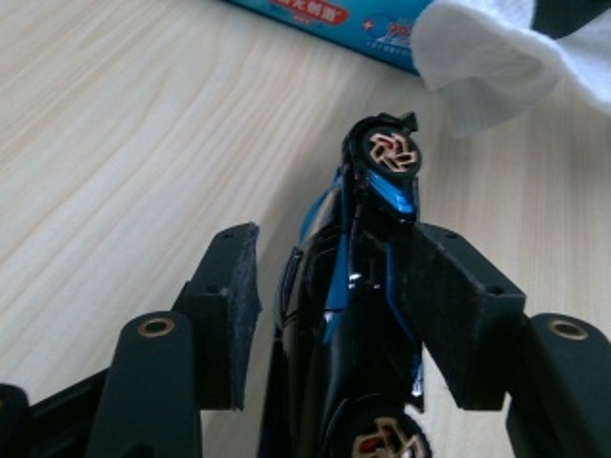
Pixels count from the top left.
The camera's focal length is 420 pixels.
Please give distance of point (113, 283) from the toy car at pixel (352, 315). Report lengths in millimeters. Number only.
112
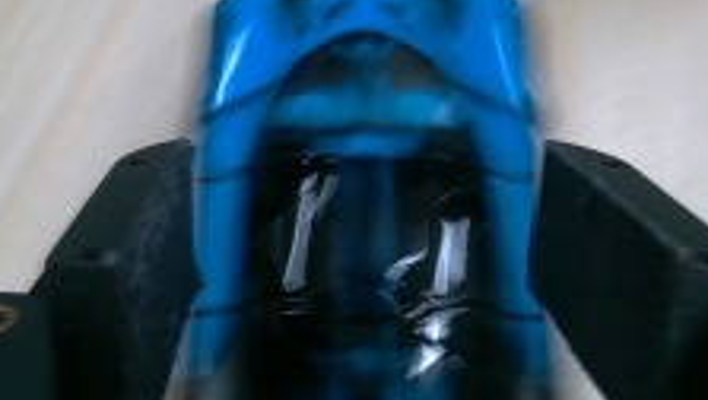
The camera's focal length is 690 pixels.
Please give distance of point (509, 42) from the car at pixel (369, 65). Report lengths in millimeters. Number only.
28
